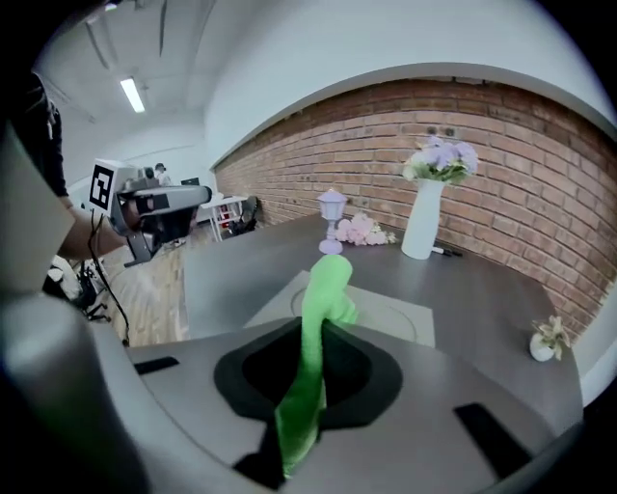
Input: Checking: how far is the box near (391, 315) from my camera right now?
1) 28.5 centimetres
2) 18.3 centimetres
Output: 2
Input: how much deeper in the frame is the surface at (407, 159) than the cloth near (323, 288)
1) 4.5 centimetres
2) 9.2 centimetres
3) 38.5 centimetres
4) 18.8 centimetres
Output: 3
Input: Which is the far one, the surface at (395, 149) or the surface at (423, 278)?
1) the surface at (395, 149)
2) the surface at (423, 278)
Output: 1
